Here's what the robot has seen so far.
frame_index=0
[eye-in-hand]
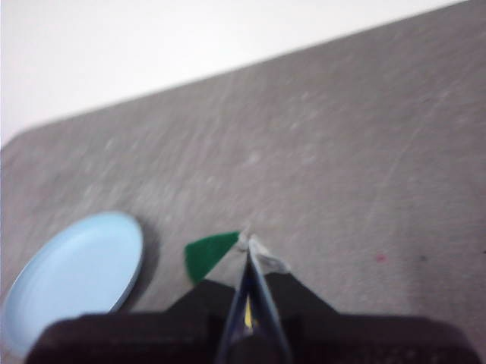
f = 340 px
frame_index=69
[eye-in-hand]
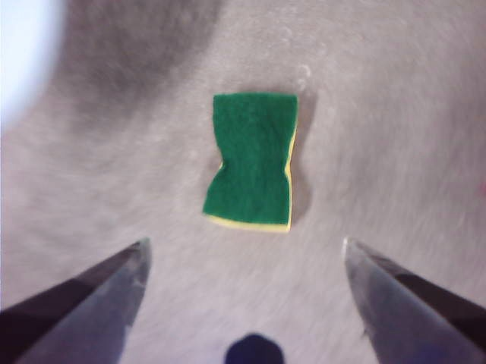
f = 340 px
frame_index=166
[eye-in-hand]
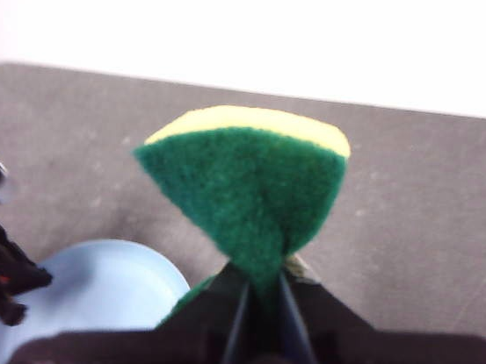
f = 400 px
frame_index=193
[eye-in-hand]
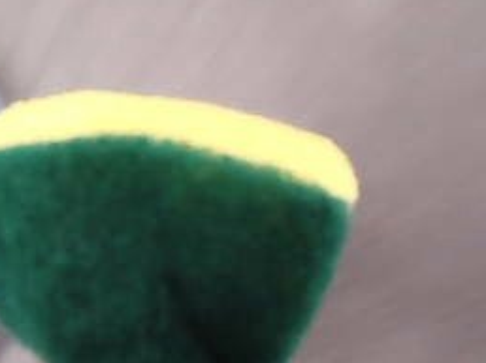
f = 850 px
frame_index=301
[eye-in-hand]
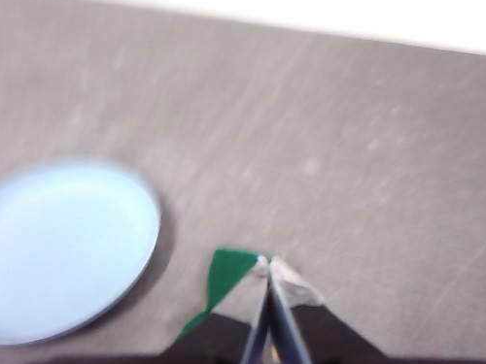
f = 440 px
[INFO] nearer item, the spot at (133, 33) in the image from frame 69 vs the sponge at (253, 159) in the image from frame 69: the sponge at (253, 159) in the image from frame 69
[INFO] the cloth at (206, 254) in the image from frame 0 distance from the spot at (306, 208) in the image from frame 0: 133 millimetres
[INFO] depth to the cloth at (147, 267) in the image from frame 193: 101 millimetres
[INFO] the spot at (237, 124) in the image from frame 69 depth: 263 millimetres
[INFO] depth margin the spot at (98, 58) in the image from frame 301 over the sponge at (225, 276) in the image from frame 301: 329 millimetres
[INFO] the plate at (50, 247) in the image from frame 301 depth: 433 millimetres
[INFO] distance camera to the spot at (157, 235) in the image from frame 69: 307 millimetres
